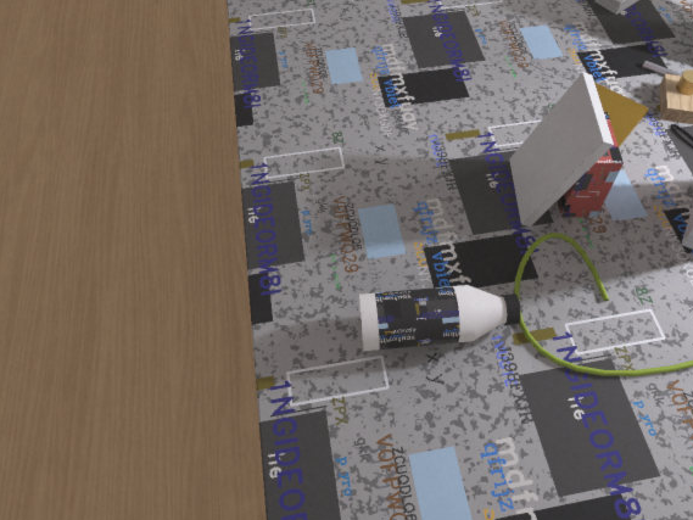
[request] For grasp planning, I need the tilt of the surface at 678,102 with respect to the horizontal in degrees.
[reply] 1
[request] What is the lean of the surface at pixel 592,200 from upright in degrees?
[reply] 0
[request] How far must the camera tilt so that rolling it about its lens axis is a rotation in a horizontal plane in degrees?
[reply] 33
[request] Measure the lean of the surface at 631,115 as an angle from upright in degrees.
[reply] 89
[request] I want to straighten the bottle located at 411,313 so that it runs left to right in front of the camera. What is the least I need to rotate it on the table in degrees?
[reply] 4
